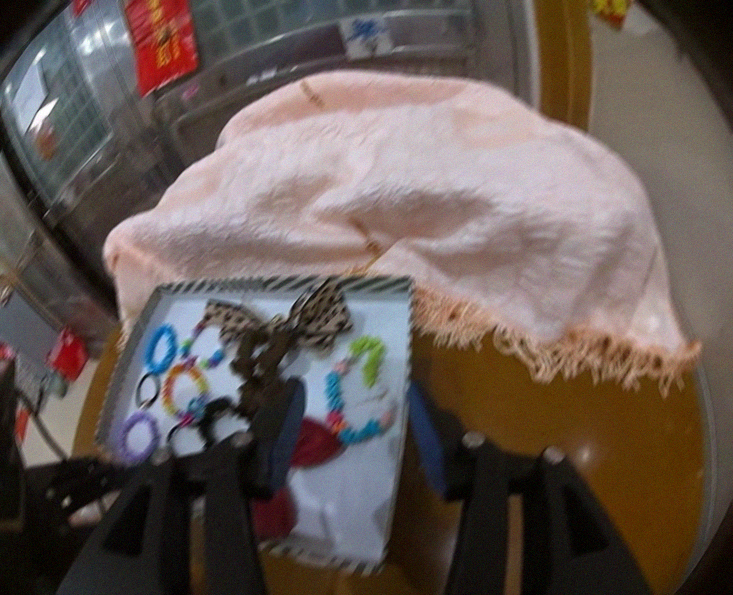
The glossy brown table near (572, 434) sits 0.160m from the camera.
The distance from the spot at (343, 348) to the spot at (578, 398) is 0.217m.
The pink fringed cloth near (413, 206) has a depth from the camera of 0.215m.
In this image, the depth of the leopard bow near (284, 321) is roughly 0.245m.
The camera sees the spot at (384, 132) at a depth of 0.261m.
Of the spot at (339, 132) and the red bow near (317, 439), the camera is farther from the spot at (339, 132).
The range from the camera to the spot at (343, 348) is 0.246m.
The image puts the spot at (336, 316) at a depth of 0.236m.
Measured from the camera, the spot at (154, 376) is 0.269m away.
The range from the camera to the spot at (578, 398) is 0.175m.
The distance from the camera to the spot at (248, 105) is 0.382m.
